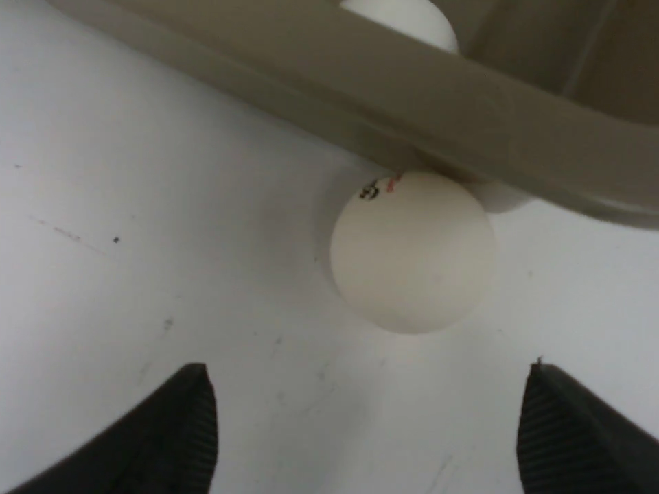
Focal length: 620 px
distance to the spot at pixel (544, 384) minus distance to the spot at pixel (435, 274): -3.4 cm
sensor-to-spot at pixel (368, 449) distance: 15.8 cm
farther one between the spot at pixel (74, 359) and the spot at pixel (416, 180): The spot at pixel (74, 359)
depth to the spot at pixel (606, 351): 16.3 cm
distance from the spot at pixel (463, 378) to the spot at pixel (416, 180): 5.6 cm
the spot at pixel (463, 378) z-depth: 16.3 cm
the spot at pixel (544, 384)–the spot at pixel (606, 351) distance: 7.1 cm
